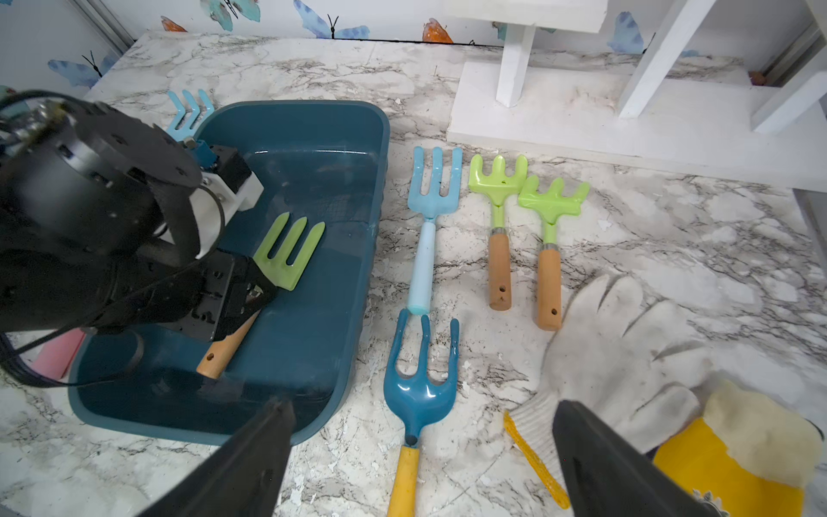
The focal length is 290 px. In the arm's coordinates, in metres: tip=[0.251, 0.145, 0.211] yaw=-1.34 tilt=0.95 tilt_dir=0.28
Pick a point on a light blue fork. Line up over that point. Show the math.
Light blue fork: pixel (434, 188)
Spot straight below the gripper: (430, 421)
Error right in the image ≈ 0.011 m
Error up in the image ≈ 0.252 m
Image right, in the arm's axes = (cos(yaw), sin(yaw)) = (cos(-1.34), sin(-1.34)) = (0.229, -0.973)
Image up, in the arm's axes = (-sin(yaw), cos(yaw)) = (0.973, 0.229)
Move = error right × image right + error up × image up = 0.011 × (0.229, -0.973) + 0.252 × (0.973, 0.229) = (0.248, 0.047) m
Target = tip + move = (0.251, 0.145) + (0.248, 0.047) = (0.499, 0.192) m
Distance to move = √(0.248² + 0.047²) = 0.252 m
Lined up before moving (within 0.02 m)? 0.252 ≥ 0.02, so no
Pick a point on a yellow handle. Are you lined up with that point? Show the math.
Yellow handle: pixel (404, 483)
Spot straight below the gripper: (430, 421)
Error right in the image ≈ -0.021 m
Error up in the image ≈ -0.042 m
Image right, in the arm's axes = (cos(yaw), sin(yaw)) = (cos(-1.34), sin(-1.34)) = (0.229, -0.973)
Image up, in the arm's axes = (-sin(yaw), cos(yaw)) = (0.973, 0.229)
Move = error right × image right + error up × image up = -0.021 × (0.229, -0.973) + (-0.042) × (0.973, 0.229) = (-0.046, 0.011) m
Target = tip + move = (0.251, 0.145) + (-0.046, 0.011) = (0.205, 0.156) m
Distance to move = √((-0.046)² + 0.011²) = 0.047 m
Lined up (within 0.02 m)? 0.047 ≥ 0.02, so no
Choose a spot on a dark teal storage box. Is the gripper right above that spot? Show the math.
Dark teal storage box: pixel (314, 313)
Spot straight below the gripper: (430, 421)
Error right in the image ≈ -0.126 m
Error up in the image ≈ 0.097 m
Image right, in the arm's axes = (cos(yaw), sin(yaw)) = (cos(-1.34), sin(-1.34)) = (0.229, -0.973)
Image up, in the arm's axes = (-sin(yaw), cos(yaw)) = (0.973, 0.229)
Move = error right × image right + error up × image up = -0.126 × (0.229, -0.973) + 0.097 × (0.973, 0.229) = (0.066, 0.145) m
Target = tip + move = (0.251, 0.145) + (0.066, 0.145) = (0.317, 0.290) m
Distance to move = √(0.066² + 0.145²) = 0.159 m
Lined up (within 0.02 m)? 0.159 ≥ 0.02, so no
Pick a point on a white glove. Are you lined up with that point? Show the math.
White glove: pixel (626, 349)
Spot straight below the gripper: (430, 421)
Error right in the image ≈ 0.191 m
Error up in the image ≈ 0.059 m
Image right, in the arm's axes = (cos(yaw), sin(yaw)) = (cos(-1.34), sin(-1.34)) = (0.229, -0.973)
Image up, in the arm's axes = (-sin(yaw), cos(yaw)) = (0.973, 0.229)
Move = error right × image right + error up × image up = 0.191 × (0.229, -0.973) + 0.059 × (0.973, 0.229) = (0.101, -0.172) m
Target = tip + move = (0.251, 0.145) + (0.101, -0.172) = (0.352, -0.027) m
Distance to move = √(0.101² + (-0.172)²) = 0.199 m
Lined up (within 0.02 m)? 0.199 ≥ 0.02, so no
